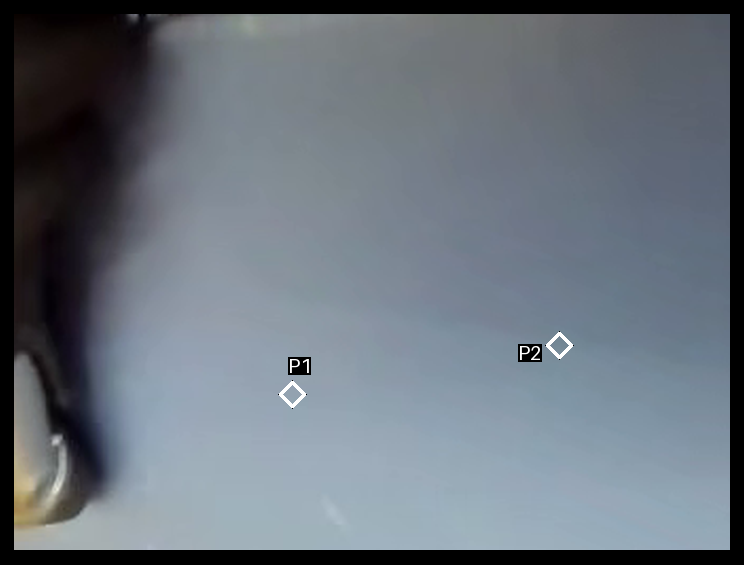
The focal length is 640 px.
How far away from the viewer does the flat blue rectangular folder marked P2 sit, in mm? Approximately 63 millimeters.
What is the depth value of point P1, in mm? Approximately 67 millimeters.
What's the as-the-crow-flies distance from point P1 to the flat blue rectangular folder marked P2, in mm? Approximately 26 millimeters.
